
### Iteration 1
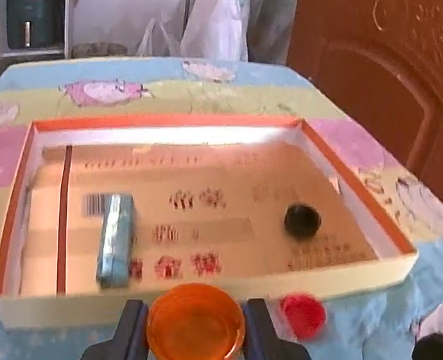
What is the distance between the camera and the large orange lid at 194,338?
4.4 in

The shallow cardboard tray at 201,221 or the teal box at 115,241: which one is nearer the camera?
The teal box


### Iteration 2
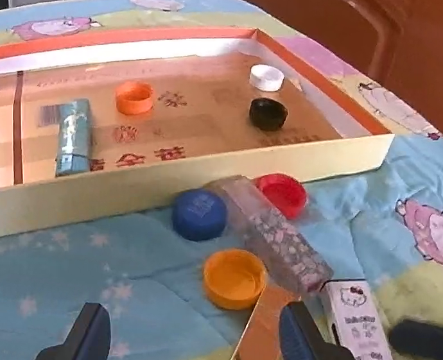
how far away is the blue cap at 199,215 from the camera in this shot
8.3 in

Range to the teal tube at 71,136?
9.6 in

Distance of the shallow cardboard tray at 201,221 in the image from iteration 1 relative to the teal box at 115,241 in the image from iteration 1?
2.9 in


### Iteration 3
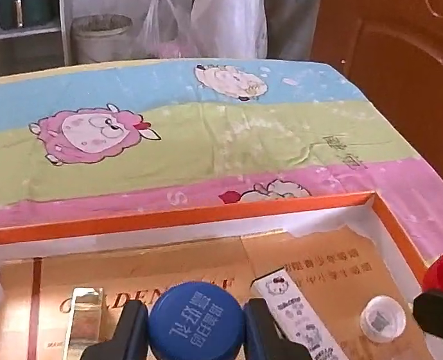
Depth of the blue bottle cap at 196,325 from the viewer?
4.3 in

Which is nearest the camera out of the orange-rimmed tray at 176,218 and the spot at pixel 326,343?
The spot at pixel 326,343

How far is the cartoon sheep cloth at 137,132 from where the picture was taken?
15.3 in

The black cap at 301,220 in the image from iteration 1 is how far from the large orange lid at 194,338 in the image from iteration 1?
8.6 in

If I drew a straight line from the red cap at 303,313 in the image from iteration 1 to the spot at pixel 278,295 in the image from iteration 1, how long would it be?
0.8 in

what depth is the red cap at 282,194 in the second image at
9.5 in

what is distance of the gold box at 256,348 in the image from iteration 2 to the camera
5.8 in

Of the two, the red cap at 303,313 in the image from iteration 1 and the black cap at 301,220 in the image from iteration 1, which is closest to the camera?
The red cap

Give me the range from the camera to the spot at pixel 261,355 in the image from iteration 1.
3.5 in

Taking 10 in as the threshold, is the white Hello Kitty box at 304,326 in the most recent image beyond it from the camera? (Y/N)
N

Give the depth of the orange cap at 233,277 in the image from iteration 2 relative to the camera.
7.4 in

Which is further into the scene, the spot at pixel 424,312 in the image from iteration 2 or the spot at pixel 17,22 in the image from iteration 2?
The spot at pixel 17,22 in the image from iteration 2

